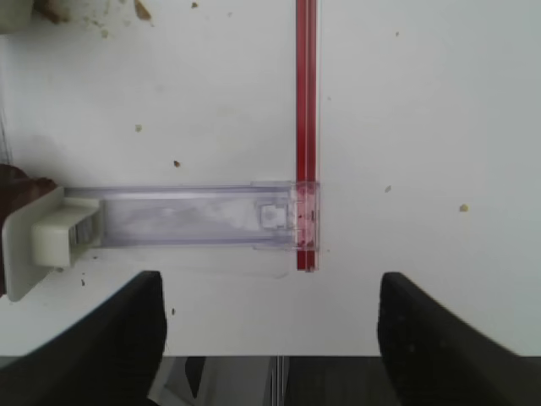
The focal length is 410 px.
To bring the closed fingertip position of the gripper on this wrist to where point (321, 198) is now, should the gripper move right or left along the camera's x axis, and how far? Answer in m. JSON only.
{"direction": "right", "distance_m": 0.027}

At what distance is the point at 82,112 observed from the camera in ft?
0.709

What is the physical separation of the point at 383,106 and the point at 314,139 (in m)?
0.039

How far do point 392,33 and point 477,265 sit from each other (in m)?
0.135

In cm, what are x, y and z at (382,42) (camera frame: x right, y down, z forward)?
(5.4, -7.3, 20.6)

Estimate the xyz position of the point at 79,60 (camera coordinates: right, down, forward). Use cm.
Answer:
(-9.8, -6.5, 21.0)

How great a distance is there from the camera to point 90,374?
0.076m

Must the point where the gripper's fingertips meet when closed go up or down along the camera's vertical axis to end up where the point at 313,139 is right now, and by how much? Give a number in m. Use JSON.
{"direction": "up", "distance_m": 0.060}

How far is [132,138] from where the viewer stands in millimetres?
219

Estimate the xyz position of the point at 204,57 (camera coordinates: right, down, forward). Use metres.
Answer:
(-0.035, -0.067, 0.208)

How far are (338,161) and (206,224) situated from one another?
0.080 m

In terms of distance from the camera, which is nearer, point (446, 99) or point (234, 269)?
point (446, 99)

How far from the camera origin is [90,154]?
0.727ft

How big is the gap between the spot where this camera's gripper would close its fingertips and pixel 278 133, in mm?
116

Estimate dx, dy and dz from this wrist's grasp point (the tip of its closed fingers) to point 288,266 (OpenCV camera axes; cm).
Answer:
(0.9, 1.1, 11.7)

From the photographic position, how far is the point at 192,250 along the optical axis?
0.235 metres

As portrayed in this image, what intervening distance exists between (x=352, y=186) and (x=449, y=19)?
0.094 metres

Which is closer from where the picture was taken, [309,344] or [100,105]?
[100,105]

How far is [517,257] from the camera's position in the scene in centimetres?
23.3

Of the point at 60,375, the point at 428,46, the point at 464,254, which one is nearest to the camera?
the point at 60,375

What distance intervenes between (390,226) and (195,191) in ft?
0.358

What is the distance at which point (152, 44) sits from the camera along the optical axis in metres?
0.207

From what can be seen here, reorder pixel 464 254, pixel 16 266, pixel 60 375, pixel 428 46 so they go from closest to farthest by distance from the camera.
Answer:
1. pixel 60 375
2. pixel 16 266
3. pixel 428 46
4. pixel 464 254

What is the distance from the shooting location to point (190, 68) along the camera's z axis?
210 millimetres

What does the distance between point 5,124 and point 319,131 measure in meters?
0.165

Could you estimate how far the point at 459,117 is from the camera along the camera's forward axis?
214mm

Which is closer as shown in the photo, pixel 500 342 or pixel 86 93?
pixel 86 93
